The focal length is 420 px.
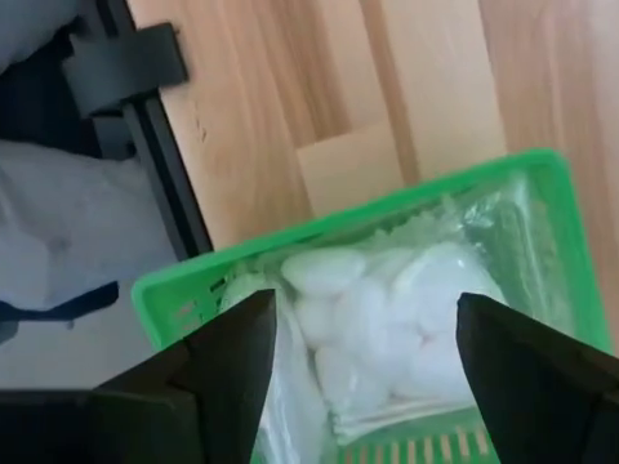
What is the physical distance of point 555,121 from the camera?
0.163m

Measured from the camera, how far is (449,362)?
146 mm

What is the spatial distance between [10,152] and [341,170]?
495 mm

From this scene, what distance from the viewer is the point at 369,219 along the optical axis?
0.141 m

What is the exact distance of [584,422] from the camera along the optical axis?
5.9 centimetres

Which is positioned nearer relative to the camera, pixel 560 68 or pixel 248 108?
pixel 560 68

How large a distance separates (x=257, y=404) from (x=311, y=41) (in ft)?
0.473

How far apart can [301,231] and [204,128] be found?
87mm

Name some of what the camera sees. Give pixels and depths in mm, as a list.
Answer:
- green tray [455, 179]: 121 mm

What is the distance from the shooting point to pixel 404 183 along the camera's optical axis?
0.593 feet

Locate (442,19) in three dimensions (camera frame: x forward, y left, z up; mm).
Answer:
(162, -53, 83)

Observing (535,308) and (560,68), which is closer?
(535,308)

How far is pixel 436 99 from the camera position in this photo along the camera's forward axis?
170 mm

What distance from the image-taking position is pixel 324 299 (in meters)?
0.153

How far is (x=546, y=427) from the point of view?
0.068 meters

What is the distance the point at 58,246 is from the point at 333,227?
0.451 meters

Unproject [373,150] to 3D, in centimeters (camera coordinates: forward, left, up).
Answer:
(18.0, -2.8, 3.5)
